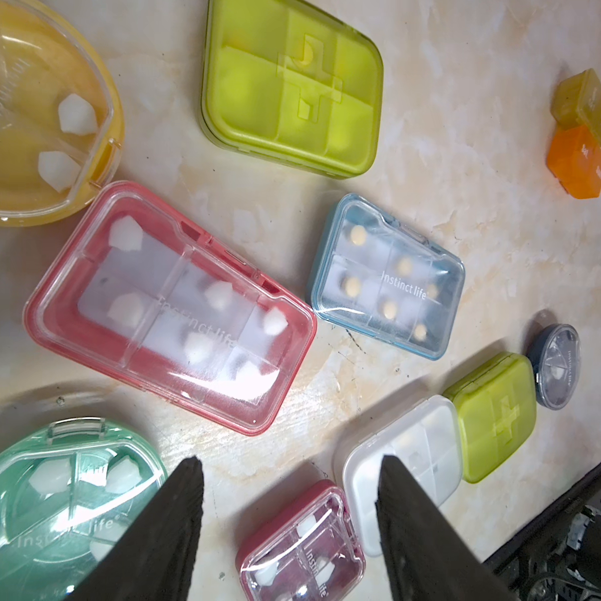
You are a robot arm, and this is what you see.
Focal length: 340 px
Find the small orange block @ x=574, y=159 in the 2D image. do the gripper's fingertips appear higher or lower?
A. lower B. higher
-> A.
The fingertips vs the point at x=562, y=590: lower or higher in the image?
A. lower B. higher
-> B.
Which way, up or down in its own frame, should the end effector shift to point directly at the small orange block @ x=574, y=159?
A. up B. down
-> A.
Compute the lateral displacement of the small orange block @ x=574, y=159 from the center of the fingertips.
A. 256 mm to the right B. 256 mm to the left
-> A.
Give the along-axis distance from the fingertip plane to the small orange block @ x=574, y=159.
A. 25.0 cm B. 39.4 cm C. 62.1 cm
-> A.
